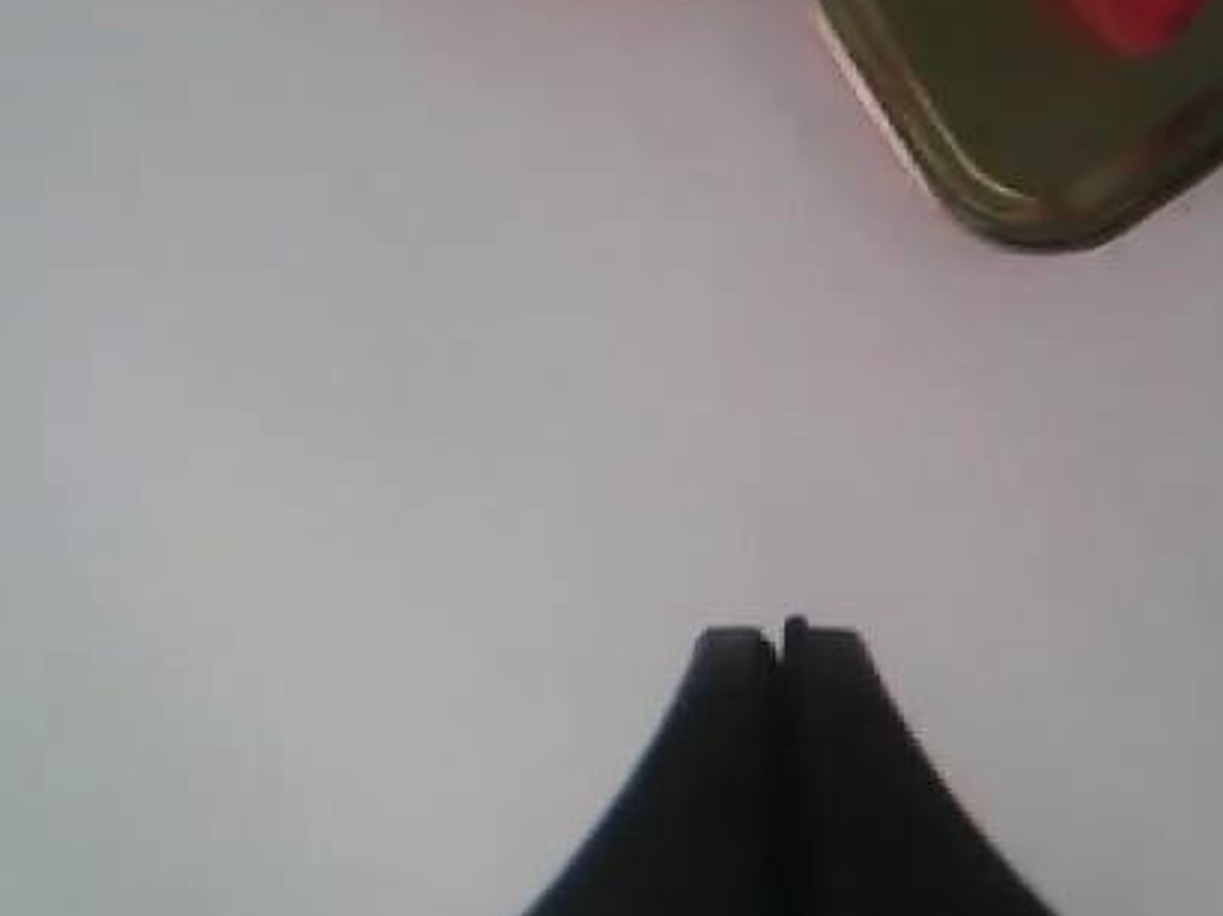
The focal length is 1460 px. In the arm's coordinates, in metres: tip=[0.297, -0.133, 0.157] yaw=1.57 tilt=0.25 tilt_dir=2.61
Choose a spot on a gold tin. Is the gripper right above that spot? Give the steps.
Gold tin: pixel (1048, 141)
Where the gripper would land: (663, 407)
Error right in the picture ~ 0.067 m
Error up in the picture ~ 0.047 m
Picture right, in the arm's axes = (cos(yaw), sin(yaw)) = (cos(1.57), sin(1.57)) = (0.001, 1.000)
Picture up, in the arm's axes = (-sin(yaw), cos(yaw)) = (-1.000, 0.001)
Move = error right * picture right + error up * picture up = 0.067 * (0.001, 1.000) + 0.047 * (-1.000, 0.001) = (-0.047, 0.067) m
New position = tip + move = (0.297, -0.133) + (-0.047, 0.067) = (0.250, -0.066) m
Distance to move = sqrt((-0.047)**2 + 0.067**2) = 0.082 m
Lined up (within 0.02 m)? 0.082 >= 0.02, so no
